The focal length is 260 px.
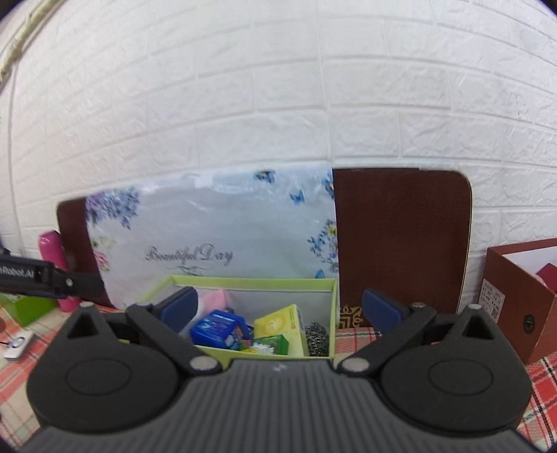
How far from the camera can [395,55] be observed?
296mm

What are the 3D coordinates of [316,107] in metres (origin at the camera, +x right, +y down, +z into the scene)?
(0.054, -0.167, 0.340)

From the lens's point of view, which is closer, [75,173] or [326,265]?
[326,265]

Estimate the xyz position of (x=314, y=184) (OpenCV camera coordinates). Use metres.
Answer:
(0.048, -0.055, 0.344)

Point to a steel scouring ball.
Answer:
(317,336)

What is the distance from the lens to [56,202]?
483mm

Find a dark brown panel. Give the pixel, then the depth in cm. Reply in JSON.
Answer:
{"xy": [400, 240], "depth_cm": 33.9}

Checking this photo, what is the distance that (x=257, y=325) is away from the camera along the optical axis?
0.340m

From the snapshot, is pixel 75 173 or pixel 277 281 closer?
pixel 277 281

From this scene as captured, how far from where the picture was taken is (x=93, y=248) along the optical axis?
0.447m

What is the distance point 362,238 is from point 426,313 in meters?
0.279

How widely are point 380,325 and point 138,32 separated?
1.924 feet

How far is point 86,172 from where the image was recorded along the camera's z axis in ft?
1.450

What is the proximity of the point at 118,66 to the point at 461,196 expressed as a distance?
65.3 centimetres

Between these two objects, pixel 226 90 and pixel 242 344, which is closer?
pixel 242 344

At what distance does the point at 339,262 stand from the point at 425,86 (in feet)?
0.978

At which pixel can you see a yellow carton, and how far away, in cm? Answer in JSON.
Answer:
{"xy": [282, 322], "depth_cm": 32.4}

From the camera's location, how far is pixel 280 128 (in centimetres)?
35.7

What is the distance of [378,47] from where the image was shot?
11.72 inches

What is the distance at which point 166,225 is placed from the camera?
0.399 m
